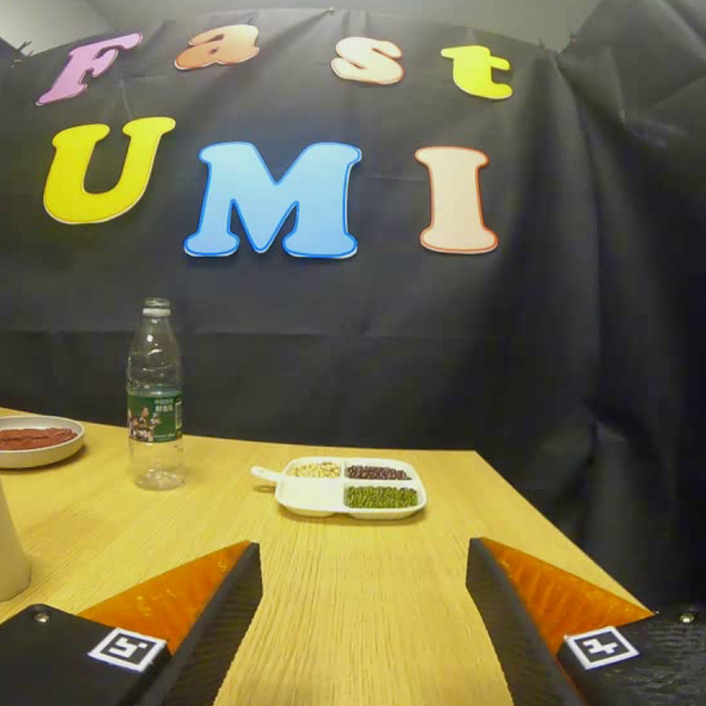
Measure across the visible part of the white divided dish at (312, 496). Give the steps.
Physical size: about 16.1 cm
Edge pixels: (274, 485), (426, 491)
Size in the image = sqrt((426 - 274)^2 + (491 - 485)^2) = 152 px
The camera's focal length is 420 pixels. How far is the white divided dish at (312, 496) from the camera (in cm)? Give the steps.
Depth = focal length * physical size / size in the image = 420 * 16.1 / 152 = 44.5 cm
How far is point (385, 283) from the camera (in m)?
0.790
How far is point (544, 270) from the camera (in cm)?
78.2
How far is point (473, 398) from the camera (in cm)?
82.3
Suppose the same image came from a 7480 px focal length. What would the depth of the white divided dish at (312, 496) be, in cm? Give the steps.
Depth = focal length * physical size / size in the image = 7480 * 16.1 / 152 = 792.3 cm
